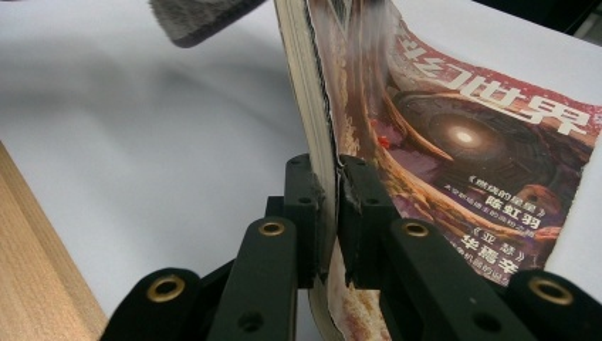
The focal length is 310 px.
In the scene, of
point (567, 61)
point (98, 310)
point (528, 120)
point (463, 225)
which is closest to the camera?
point (98, 310)

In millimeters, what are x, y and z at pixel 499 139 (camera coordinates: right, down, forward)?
(132, -20, 203)

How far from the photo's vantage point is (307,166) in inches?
3.83

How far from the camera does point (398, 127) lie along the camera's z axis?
0.674ft

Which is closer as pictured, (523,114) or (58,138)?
(58,138)

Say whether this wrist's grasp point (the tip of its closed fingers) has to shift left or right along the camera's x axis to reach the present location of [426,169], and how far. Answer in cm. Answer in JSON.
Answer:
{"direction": "right", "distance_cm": 6.7}

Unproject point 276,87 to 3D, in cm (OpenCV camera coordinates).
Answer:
(-1.8, -6.2, 22.9)

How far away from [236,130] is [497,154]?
0.547ft

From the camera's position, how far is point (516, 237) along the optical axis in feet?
0.52

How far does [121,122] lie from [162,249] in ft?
0.31

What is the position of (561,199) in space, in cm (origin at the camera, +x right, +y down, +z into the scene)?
(15.1, 1.7, 17.7)

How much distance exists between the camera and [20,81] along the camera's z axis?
0.691ft

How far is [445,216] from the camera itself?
0.545ft

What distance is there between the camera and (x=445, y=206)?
170 millimetres

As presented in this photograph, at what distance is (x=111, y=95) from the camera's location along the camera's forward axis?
0.678ft

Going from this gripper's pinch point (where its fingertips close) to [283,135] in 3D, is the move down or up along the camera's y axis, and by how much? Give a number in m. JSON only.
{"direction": "up", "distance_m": 0.029}

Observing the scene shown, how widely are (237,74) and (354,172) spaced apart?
0.17 metres

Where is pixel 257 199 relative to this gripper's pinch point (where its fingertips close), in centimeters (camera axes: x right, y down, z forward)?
(-3.1, 0.9, 4.9)

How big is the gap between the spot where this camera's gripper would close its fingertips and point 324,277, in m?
0.03

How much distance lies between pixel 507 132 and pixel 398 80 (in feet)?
0.28

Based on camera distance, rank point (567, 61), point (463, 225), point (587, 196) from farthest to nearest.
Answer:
point (567, 61) > point (587, 196) > point (463, 225)

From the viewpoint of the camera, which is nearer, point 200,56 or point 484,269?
point 484,269

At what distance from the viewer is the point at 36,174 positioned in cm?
16.1

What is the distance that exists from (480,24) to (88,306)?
43.9cm

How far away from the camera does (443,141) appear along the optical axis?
20.0 cm

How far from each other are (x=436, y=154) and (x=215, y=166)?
0.14m

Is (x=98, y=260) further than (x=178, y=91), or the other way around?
(x=178, y=91)
